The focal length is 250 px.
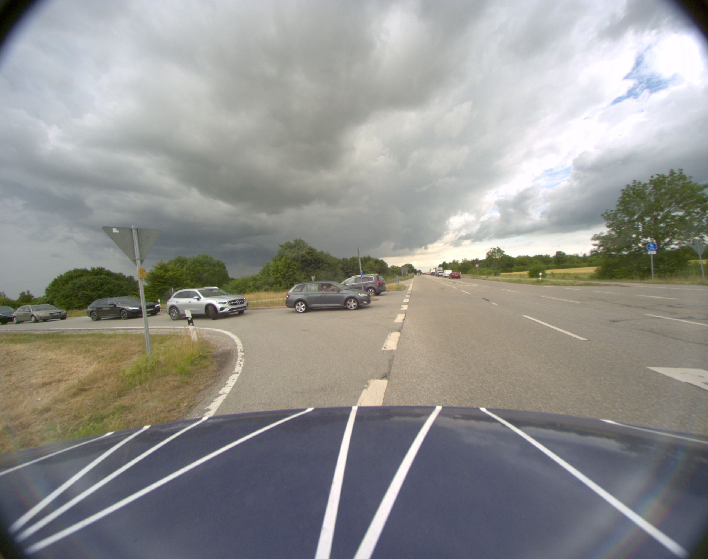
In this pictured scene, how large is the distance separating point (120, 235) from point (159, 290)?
3824cm

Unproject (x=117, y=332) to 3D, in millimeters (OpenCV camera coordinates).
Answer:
(-11492, 2396, 11995)

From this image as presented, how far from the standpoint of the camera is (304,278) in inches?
1697

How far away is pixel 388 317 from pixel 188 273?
1678 inches

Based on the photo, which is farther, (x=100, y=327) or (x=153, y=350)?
(x=100, y=327)

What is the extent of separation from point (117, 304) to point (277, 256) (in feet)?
103

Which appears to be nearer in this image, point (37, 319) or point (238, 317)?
point (238, 317)

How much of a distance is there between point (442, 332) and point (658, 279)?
988 inches

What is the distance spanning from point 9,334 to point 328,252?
125 feet

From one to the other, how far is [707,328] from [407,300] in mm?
10865

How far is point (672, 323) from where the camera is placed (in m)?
6.55

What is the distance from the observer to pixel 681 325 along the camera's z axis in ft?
20.6

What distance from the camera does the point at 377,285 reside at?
60.0ft

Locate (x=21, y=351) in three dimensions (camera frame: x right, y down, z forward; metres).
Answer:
(-12.21, 2.52, 9.10)

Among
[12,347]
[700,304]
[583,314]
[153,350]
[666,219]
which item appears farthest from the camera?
[666,219]

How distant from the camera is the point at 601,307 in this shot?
9604mm

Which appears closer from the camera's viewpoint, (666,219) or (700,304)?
(700,304)

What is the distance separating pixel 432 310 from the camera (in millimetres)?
10700

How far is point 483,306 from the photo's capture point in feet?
36.8

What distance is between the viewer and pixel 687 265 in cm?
1711

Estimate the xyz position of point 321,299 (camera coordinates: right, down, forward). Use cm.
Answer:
(-160, 81, 1172)

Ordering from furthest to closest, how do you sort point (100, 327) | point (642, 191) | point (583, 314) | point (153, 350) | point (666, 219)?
point (642, 191)
point (666, 219)
point (100, 327)
point (583, 314)
point (153, 350)

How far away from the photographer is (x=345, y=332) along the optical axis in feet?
24.8
